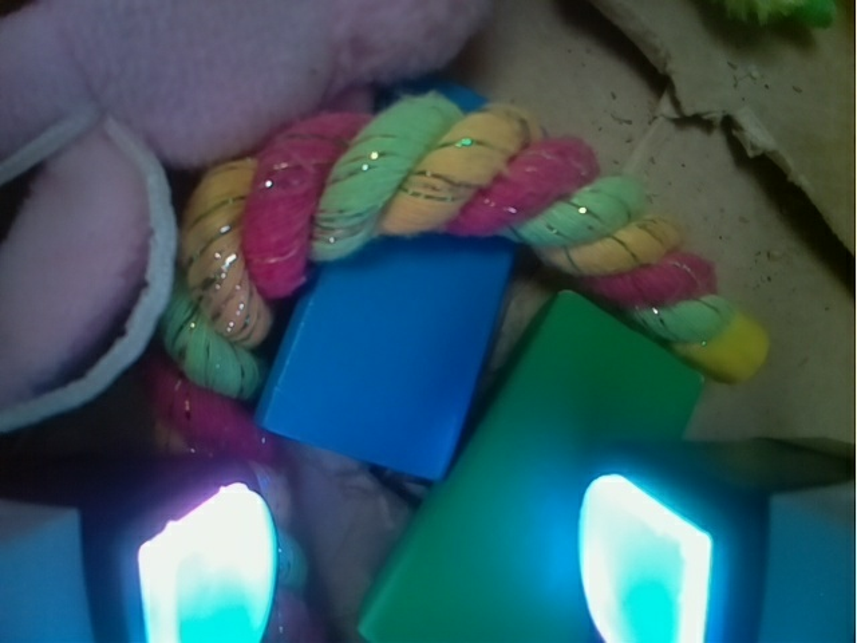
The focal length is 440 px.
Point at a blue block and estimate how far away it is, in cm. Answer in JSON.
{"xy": [384, 347], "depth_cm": 7.0}
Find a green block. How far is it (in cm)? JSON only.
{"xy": [484, 568], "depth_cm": 7.2}
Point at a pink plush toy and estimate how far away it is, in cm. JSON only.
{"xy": [123, 90], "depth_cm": 4.9}
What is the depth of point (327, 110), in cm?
6.3
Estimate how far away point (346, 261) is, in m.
0.07
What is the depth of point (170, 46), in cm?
4.8
